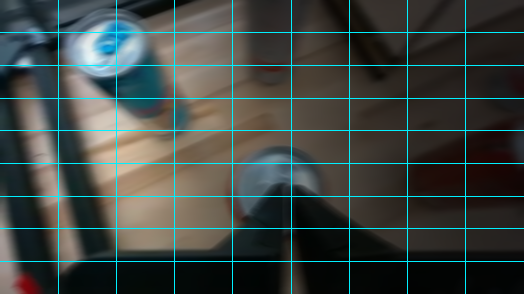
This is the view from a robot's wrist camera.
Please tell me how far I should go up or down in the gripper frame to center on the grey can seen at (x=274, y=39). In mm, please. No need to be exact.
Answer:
67 up
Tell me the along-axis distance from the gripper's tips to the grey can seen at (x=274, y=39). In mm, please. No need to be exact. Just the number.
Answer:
156
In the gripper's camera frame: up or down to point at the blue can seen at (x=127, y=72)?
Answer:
up
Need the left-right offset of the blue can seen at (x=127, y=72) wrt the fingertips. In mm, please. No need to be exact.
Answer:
99 left
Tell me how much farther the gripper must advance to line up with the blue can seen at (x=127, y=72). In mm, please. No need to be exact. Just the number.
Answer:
80
